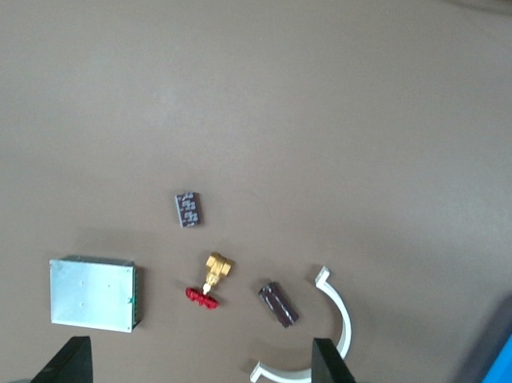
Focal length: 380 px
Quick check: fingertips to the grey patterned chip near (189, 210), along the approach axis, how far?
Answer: 36.9cm
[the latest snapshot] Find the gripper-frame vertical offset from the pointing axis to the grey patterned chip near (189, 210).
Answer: 4.1cm up
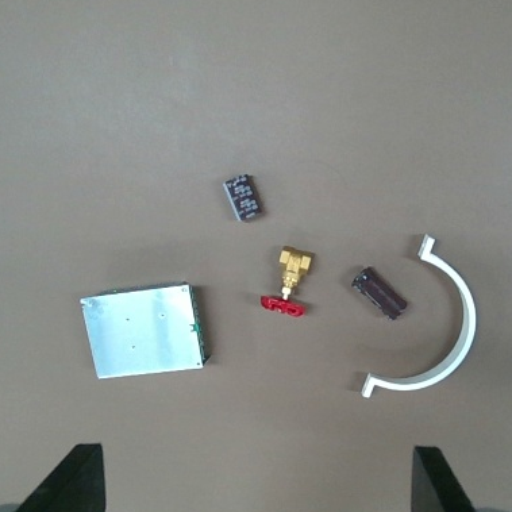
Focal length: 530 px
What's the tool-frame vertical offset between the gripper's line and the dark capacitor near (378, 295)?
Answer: 0.5cm up
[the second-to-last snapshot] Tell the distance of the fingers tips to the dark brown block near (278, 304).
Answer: 37.8cm
